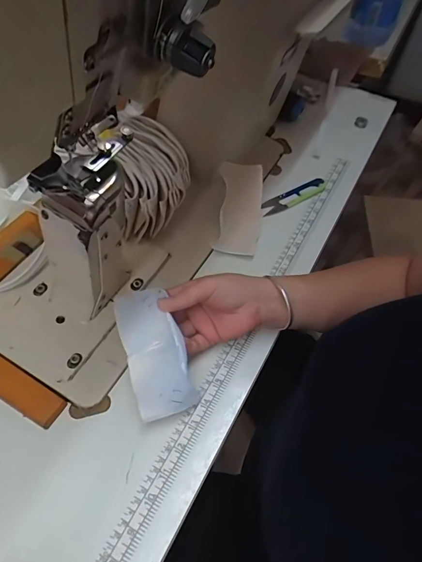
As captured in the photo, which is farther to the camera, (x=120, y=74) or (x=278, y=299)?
(x=278, y=299)

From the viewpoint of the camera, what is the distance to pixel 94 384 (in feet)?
1.340

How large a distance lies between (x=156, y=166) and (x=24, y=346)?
0.269 metres

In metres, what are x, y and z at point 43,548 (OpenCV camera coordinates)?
(-0.146, 0.234, 0.334)

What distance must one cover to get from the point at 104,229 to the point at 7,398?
0.210m

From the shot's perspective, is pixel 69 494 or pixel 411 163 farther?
pixel 411 163

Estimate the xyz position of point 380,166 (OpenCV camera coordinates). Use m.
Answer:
(0.656, -0.443, 1.475)

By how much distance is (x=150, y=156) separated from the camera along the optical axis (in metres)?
0.501

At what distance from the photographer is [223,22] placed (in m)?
0.533

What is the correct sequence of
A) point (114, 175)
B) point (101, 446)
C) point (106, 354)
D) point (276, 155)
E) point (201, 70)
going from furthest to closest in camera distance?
point (276, 155)
point (106, 354)
point (101, 446)
point (114, 175)
point (201, 70)

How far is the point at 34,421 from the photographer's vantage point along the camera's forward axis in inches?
15.02

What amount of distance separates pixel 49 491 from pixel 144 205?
0.308m

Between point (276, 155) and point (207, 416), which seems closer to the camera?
point (207, 416)

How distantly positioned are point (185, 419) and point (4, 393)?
18.8 centimetres

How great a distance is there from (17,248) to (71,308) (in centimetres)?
11.5

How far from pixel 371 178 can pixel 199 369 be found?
53.08 inches

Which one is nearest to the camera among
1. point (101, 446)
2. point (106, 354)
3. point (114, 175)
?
point (114, 175)

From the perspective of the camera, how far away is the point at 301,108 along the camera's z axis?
2.203 ft

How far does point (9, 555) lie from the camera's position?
0.327m

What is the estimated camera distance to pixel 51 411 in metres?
0.387

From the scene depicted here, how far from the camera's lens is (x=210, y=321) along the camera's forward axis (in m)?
0.417

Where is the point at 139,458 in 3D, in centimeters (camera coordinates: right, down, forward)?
(-7.0, 17.3, 37.3)

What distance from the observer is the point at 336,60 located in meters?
0.806
